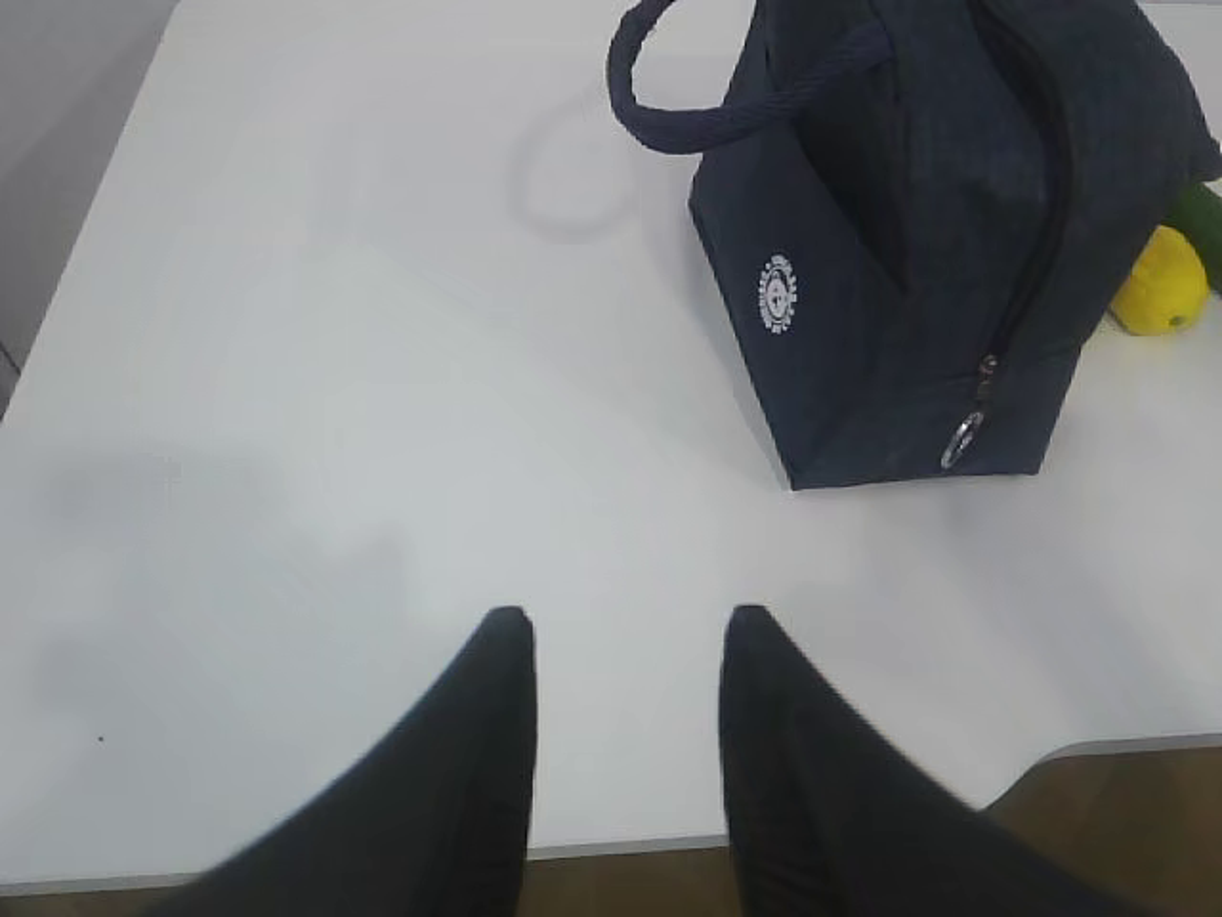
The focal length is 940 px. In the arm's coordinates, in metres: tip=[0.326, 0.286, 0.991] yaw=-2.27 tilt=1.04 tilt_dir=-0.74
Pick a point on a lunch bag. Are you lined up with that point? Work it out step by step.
Lunch bag: at (917, 230)
Going straight down, the gripper lands: below the image
Offset right in the image ~ 0.102 m
Offset up in the image ~ 0.198 m
Image right, in the arm's axes = (cos(yaw), sin(yaw)) = (cos(-2.27), sin(-2.27)) = (-0.644, -0.765)
Image up, in the arm's axes = (-sin(yaw), cos(yaw)) = (0.765, -0.644)
Move = offset right * image right + offset up * image up = 0.102 * (-0.644, -0.765) + 0.198 * (0.765, -0.644) = (0.086, -0.206) m
Goal = tip + move = (0.326, 0.286) + (0.086, -0.206) = (0.412, 0.080) m
Length of the move = sqrt(0.086**2 + (-0.206)**2) = 0.223 m
Lined up (within 0.02 m)? 0.223 >= 0.02, so no
